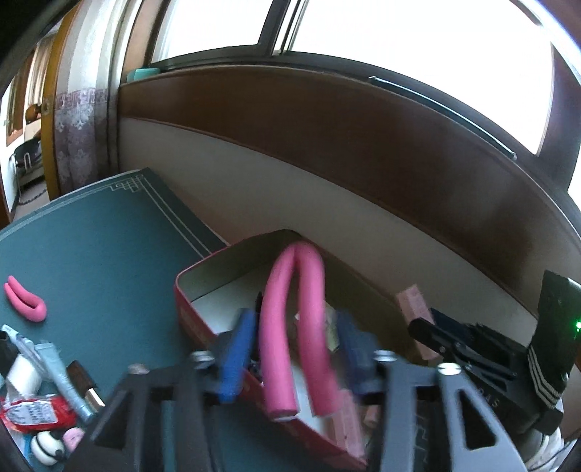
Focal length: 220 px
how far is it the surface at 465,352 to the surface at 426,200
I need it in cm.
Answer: 13.4
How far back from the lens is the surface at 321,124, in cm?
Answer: 19.4
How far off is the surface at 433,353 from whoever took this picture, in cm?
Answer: 13.2
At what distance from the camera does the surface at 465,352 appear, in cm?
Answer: 11.6
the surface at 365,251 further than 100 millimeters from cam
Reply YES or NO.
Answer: YES.
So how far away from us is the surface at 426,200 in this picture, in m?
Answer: 0.172
